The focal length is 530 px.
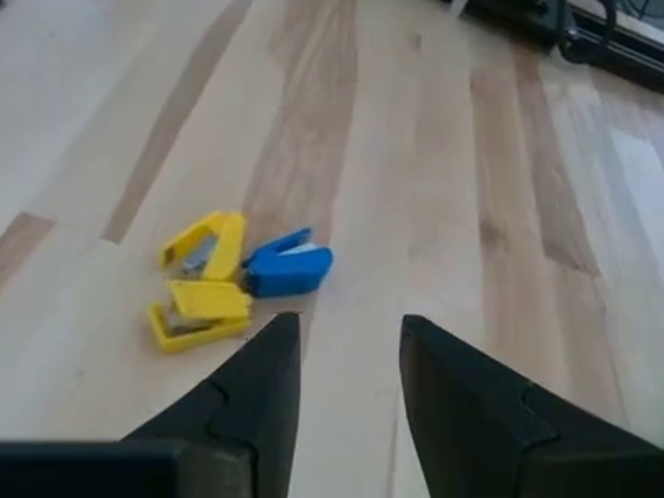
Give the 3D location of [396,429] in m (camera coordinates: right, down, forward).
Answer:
(0.026, 0.074, 0.222)

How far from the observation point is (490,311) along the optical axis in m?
0.28

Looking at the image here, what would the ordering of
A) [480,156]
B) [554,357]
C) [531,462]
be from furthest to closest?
[480,156] > [554,357] > [531,462]

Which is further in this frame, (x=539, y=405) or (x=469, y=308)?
(x=469, y=308)

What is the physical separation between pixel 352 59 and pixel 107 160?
203 millimetres

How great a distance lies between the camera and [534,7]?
0.50 meters

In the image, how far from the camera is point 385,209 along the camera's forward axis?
0.30 meters

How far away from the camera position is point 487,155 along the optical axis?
1.211 feet

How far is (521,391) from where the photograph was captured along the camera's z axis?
74 millimetres

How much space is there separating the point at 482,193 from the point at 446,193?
0.03 m

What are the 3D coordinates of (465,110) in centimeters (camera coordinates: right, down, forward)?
(9.7, -10.1, 39.6)

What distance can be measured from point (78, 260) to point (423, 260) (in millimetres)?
169

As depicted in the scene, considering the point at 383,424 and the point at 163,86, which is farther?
the point at 163,86

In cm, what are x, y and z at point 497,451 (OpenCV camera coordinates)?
(2.0, 2.5, 6.6)

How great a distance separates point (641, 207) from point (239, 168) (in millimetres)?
298

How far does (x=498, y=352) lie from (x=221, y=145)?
6.98 inches

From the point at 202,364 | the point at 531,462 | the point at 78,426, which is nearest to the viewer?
the point at 531,462

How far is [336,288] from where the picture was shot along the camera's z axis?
0.834ft

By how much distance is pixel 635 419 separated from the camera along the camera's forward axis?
0.27 m

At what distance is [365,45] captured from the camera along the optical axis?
403mm

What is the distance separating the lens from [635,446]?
61mm

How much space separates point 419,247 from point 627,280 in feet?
0.47
